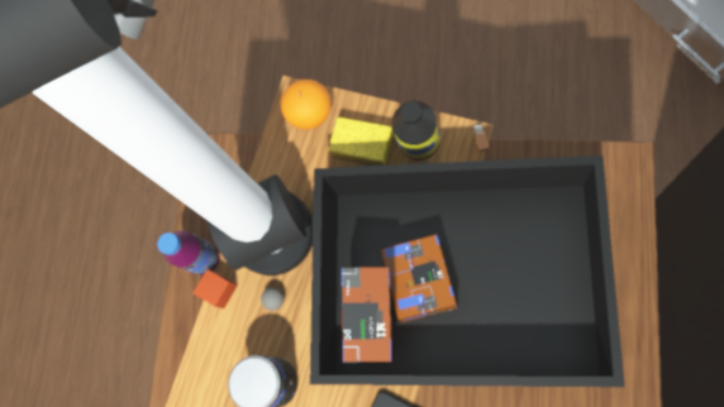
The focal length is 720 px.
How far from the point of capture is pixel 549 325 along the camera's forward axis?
1.046 metres

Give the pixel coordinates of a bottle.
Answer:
[417,130]

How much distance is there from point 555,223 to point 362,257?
294 millimetres

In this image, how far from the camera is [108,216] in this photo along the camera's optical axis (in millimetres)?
1878

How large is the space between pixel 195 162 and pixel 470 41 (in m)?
1.195

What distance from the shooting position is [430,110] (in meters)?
1.049

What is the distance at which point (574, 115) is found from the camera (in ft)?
5.689

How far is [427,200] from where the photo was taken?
1.117m

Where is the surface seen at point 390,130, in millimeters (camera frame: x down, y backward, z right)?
(-114, -1119, 45)

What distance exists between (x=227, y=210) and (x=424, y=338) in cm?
36.6

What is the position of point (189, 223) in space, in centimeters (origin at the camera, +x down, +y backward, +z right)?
(3.2, -117.9, -28.4)

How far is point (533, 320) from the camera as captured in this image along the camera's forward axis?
1051mm

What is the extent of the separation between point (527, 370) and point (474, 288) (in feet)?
0.448

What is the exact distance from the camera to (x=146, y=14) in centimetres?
91.9

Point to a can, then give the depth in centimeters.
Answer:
(262, 383), 98.8 centimeters

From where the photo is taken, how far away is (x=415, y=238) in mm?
1107

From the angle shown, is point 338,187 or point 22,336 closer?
point 338,187

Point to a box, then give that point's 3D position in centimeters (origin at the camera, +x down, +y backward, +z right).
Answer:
(366,314), at (14.6, -95.9, 0.6)
